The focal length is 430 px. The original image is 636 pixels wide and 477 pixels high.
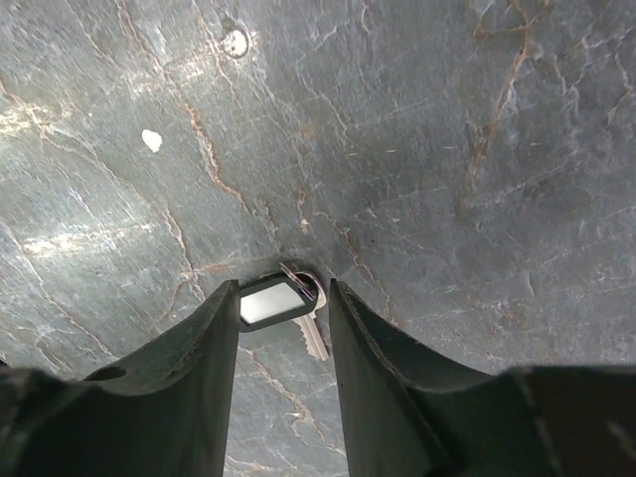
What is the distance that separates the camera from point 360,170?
0.423ft

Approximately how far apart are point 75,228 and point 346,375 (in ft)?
0.38

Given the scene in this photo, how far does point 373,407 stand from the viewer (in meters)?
0.07

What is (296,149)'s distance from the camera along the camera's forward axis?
0.414 feet

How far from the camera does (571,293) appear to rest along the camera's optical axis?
15.1 centimetres

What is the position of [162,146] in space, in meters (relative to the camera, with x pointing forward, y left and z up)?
(0.129, 0.048, 0.028)

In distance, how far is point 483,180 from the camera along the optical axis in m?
0.13

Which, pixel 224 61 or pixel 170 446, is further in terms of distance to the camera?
pixel 224 61

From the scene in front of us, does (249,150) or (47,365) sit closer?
(249,150)

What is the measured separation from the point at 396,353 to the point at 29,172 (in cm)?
13.5

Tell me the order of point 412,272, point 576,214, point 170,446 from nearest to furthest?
point 170,446 → point 576,214 → point 412,272

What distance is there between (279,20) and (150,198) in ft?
0.24

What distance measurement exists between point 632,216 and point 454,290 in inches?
2.21

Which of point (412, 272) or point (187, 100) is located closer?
point (187, 100)

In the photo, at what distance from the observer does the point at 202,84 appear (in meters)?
0.12

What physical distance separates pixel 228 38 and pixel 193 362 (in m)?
0.08

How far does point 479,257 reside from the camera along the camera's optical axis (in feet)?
0.48

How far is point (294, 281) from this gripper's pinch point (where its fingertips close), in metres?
0.008

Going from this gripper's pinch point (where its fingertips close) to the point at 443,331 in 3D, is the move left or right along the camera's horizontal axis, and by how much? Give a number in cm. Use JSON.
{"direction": "right", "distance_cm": 6.1}

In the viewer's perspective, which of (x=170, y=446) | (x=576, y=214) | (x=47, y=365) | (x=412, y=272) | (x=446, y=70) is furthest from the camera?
(x=47, y=365)

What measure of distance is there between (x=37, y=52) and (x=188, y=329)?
89mm

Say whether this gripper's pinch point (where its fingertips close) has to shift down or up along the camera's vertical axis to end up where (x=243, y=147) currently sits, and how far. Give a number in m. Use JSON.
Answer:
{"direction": "up", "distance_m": 0.045}

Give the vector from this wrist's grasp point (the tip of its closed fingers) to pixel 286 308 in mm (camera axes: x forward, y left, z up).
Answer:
(17, 0, -9)

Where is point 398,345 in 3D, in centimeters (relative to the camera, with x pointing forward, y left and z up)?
(9.1, -1.7, -2.2)

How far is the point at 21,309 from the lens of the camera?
0.19 metres

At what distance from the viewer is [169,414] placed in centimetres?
6.0

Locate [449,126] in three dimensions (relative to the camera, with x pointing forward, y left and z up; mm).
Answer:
(118, -35, 30)
